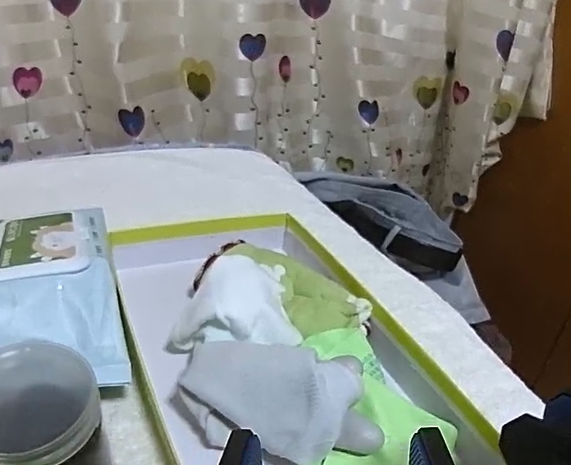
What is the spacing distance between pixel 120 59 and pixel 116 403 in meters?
0.576

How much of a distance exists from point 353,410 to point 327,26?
798 millimetres

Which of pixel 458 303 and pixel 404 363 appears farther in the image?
pixel 458 303

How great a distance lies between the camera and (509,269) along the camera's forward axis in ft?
3.511

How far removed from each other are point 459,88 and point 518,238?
0.358 meters

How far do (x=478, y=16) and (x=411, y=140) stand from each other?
0.303 metres

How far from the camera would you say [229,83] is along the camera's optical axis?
819mm

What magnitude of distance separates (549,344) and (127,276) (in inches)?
37.41

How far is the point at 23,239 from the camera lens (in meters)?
0.278

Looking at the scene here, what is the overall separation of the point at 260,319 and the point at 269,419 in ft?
0.214

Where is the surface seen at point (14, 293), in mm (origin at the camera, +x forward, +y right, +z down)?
(235, -141, 27)

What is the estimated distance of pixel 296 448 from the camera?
21.3cm

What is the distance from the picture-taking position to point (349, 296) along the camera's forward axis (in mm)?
323

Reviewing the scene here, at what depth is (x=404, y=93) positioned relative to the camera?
97.3 cm

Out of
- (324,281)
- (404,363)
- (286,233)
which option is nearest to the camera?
(404,363)

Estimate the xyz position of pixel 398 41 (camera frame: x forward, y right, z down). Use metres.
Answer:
(0.913, 0.207, -0.374)

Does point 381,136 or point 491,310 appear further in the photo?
point 491,310

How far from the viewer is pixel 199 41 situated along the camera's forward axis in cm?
77.2

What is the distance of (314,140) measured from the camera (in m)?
0.991

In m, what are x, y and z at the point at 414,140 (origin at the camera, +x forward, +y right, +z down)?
(1.042, 0.270, -0.200)

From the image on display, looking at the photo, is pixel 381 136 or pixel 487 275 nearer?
pixel 381 136

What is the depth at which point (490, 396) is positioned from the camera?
29.5 centimetres

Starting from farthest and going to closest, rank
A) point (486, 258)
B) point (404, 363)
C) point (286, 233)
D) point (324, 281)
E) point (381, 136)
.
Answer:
point (486, 258)
point (381, 136)
point (286, 233)
point (324, 281)
point (404, 363)
